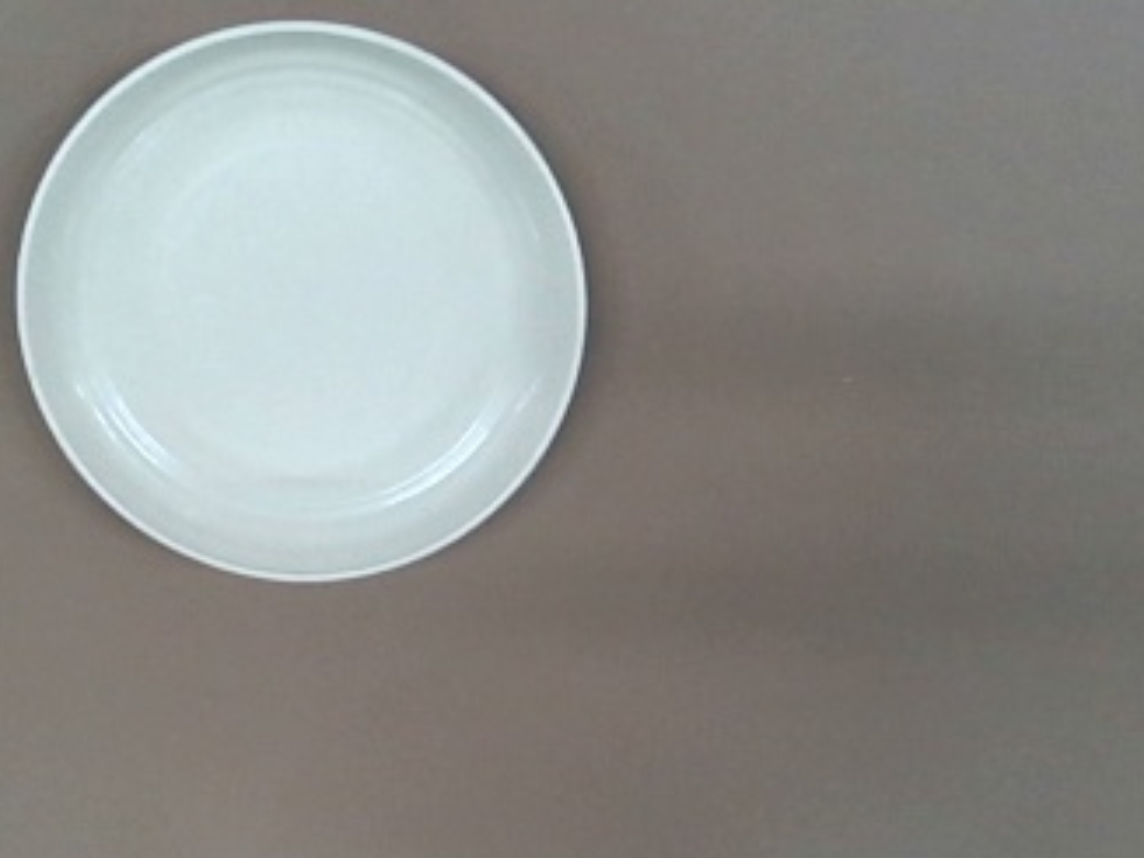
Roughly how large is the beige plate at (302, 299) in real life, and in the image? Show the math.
Real size ≈ 19.7 cm
Edge pixels: (19, 302), (585, 302)
Size in pixels = 585 − 19 = 566 px
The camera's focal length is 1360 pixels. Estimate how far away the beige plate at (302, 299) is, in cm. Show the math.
Depth = focal length × real size / size in pixels = 1360 × 19.7 / 566 = 47.3 cm
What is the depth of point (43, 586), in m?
0.532
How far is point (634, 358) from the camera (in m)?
0.510
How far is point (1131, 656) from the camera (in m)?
0.572
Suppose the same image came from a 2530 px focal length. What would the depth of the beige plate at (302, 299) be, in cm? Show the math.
Depth = focal length × real size / size in pixels = 2530 × 19.7 / 566 = 88.1 cm
